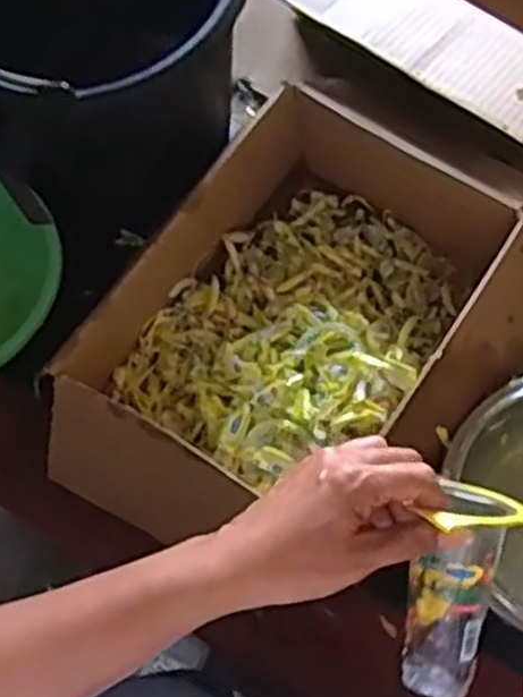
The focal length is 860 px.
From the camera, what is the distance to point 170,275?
784mm

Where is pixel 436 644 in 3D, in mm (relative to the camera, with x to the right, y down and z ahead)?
(104, 177, 490)

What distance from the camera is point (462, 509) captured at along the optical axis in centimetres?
44.3

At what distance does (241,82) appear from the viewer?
93.6 cm

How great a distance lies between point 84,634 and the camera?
0.410 meters

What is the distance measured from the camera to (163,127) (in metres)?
0.838

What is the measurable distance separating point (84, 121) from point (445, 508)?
0.543 meters

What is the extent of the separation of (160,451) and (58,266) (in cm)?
19.6

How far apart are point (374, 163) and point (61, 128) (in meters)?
0.289

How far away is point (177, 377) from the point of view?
768 mm

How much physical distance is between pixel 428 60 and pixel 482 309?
22.8 centimetres

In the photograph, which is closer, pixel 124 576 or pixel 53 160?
pixel 124 576

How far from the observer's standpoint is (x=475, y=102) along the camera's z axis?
73.3cm

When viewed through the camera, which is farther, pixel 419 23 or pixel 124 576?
pixel 419 23

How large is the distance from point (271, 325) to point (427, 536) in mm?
367

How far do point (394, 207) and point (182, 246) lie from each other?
21.2 cm

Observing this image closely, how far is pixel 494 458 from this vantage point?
0.718m

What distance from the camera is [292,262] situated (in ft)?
2.683

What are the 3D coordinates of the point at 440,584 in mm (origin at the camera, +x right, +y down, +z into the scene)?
(99, 130, 455)

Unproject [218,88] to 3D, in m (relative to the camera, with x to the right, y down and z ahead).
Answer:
(-0.038, -0.240, 0.839)
